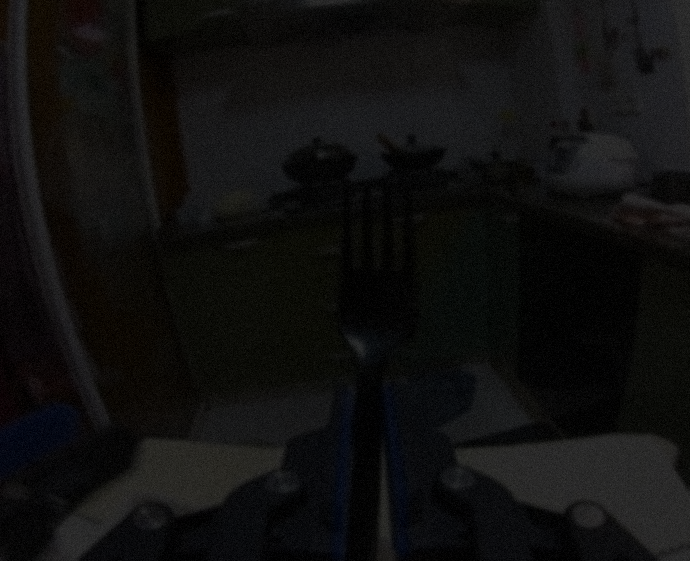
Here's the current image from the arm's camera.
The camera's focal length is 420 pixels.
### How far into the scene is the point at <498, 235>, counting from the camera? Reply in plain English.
1.53 m.

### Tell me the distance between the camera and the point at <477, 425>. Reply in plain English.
Looks like 1.48 m.

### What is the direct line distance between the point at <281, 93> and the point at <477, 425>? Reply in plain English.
Around 1.74 m.

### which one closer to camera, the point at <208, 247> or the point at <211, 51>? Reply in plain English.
The point at <208, 247> is the nearer one.

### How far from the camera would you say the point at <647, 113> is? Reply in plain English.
Looks like 1.18 m.

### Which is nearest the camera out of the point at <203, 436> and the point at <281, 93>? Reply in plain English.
The point at <203, 436> is closest.

